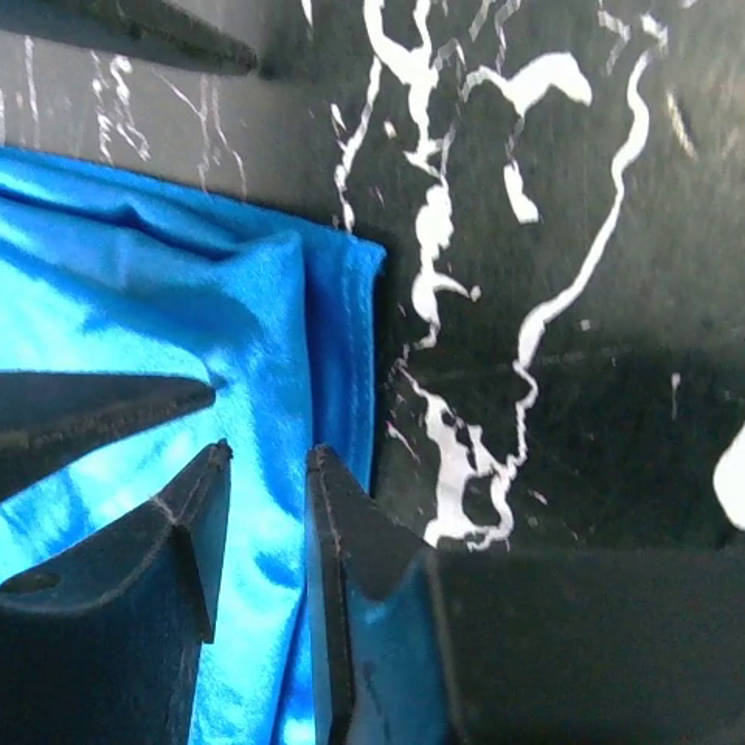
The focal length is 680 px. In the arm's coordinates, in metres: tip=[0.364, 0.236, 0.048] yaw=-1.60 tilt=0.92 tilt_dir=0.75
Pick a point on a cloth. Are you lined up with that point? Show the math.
Cloth: pixel (97, 270)
Going straight down, the gripper lands at: (349, 423)
Offset right in the picture ≈ -0.092 m
Offset up in the picture ≈ 0.033 m
Picture right, in the arm's axes = (cos(yaw), sin(yaw)) = (cos(-1.60), sin(-1.60)) = (-0.029, -1.000)
Picture up, in the arm's axes = (-sin(yaw), cos(yaw)) = (1.000, -0.029)
Move = offset right * picture right + offset up * picture up = -0.092 * (-0.029, -1.000) + 0.033 * (1.000, -0.029) = (0.036, 0.091) m
New position = tip + move = (0.364, 0.236) + (0.036, 0.091) = (0.400, 0.327) m
Length of the move = sqrt(0.036^2 + 0.091^2) = 0.098 m
Lined up (within 0.02 m)? 0.098 >= 0.02, so no
